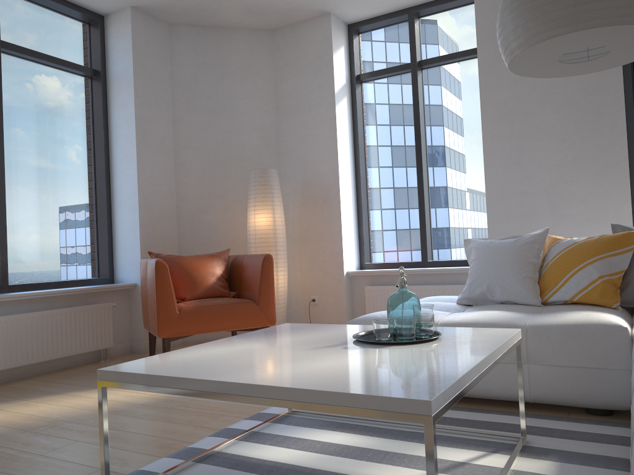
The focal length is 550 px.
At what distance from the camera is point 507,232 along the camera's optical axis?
4288mm

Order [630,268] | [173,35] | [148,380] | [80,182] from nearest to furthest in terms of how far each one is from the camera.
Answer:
[148,380]
[630,268]
[80,182]
[173,35]

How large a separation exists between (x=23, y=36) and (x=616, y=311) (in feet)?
15.1

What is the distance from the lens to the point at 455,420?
7.91 feet

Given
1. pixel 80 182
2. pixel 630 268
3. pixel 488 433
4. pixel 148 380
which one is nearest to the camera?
pixel 148 380

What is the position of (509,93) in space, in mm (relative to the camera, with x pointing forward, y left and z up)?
(4280, -1499, 1122)

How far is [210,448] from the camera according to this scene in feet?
7.27

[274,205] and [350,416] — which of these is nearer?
[350,416]

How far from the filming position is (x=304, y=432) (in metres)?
2.35

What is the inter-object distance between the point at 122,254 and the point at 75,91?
1469 mm

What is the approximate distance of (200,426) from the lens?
8.38ft

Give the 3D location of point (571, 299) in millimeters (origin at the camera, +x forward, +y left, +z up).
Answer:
(2883, -1338, -324)

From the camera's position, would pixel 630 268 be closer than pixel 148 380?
No

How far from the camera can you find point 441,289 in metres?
4.59

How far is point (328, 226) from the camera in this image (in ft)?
16.7

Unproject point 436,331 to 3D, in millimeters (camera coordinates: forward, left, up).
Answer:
(2087, -453, -359)

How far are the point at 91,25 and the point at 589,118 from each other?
424 centimetres

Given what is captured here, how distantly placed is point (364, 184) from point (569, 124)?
1.94 meters

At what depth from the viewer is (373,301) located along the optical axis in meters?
4.91

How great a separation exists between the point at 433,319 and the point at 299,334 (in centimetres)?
57

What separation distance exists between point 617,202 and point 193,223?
3.51 metres

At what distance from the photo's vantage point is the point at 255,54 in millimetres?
5342

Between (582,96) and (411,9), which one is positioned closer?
(582,96)
